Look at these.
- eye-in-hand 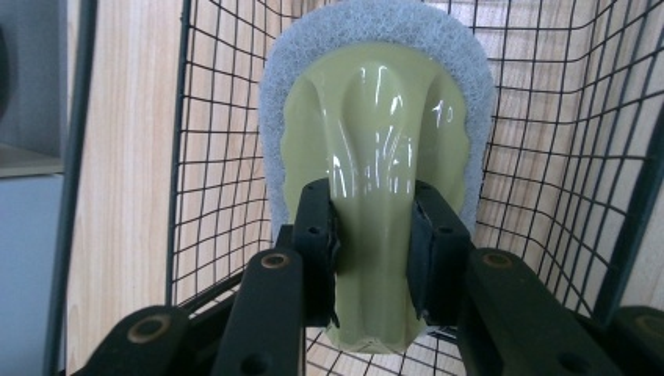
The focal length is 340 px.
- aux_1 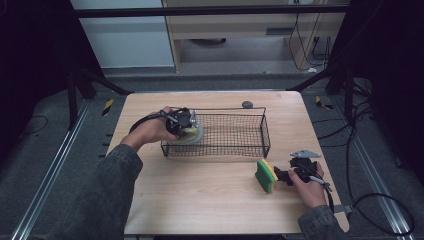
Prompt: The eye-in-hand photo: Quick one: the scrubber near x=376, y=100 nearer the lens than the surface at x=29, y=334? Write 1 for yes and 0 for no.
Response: 1

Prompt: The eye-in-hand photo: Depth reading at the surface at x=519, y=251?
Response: Roughly 164 millimeters.

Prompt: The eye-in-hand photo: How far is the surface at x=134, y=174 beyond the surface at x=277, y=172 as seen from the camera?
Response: Roughly 129 millimeters.

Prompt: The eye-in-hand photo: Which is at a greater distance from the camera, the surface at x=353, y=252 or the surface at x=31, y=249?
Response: The surface at x=31, y=249.

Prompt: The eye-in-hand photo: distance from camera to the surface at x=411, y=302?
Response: Roughly 93 millimeters.

